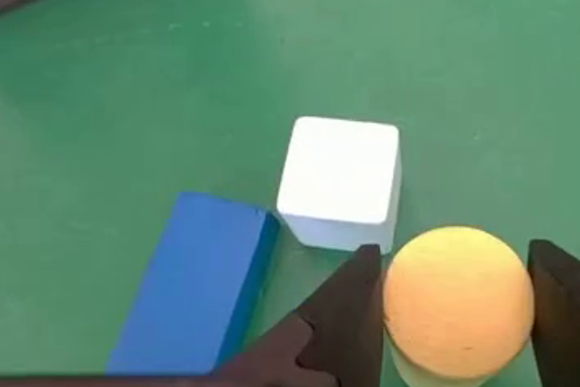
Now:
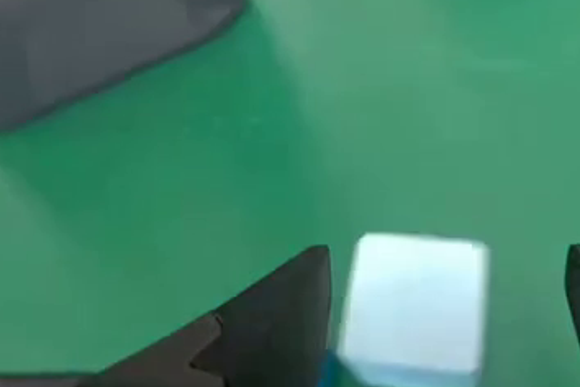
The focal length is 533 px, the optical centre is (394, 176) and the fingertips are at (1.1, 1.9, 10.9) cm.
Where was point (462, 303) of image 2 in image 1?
[379, 171]
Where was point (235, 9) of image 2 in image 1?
out of view
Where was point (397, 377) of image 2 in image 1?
[324, 232]
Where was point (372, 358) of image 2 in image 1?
[302, 212]
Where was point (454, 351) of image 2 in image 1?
[371, 207]
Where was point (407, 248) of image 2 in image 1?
[334, 128]
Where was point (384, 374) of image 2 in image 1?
[312, 228]
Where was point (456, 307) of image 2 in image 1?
[373, 174]
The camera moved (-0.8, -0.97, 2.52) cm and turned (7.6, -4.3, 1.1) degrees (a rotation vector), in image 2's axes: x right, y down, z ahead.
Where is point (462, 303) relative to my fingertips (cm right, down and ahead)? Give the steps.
Same point in image 1: (379, 171)
Lens distortion: small
Corrected for the turn = (379, 171) rotated by (-7.6, 4.3, -1.1) degrees = (420, 242)
Disparity in y = 242 - 303 = -61 px
Pixels from centre = 242 - 176 = 66 px
Depth = (focal length * move down - pixels from centre * move ahead) / disparity = (533 * (-0.97) - 66 * 2.52) / (-61) = (-517.01 - 166.32) / (-61) = -683.33 / (-61) = 11.2 cm
Right of the camera = (x - centre x) * depth / focal length = (462 - 394) * 11.2 / 533 = 1.4 cm
Down from the camera = (y - centre y) * depth / focal length = (303 - 176) * 11.2 / 533 = 2.7 cm
Offset = (right, down, depth) - fingertips = (1.4, 2.7, 11.2) - (1.1, 1.9, 10.9) = (0.3, 0.8, 0.3) cm
Between the fingers? yes
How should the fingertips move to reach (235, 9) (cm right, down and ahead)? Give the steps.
Same point in image 1: out of view, so can't triangulate
Depth: about 20.1 cm
Right of the camera = (x - centre x) * depth / focal length = (235 - 394) * 20.1 / 533 = -6.0 cm
Down from the camera = (y - centre y) * depth / focal length = (9 - 176) * 20.1 / 533 = -6.3 cm
Offset = (right, down, depth) - fingertips = (-6.0, -6.3, 20.1) - (1.1, 1.9, 10.9) = (-7.1, -8.2, 9.2) cm
Between the fingers? no
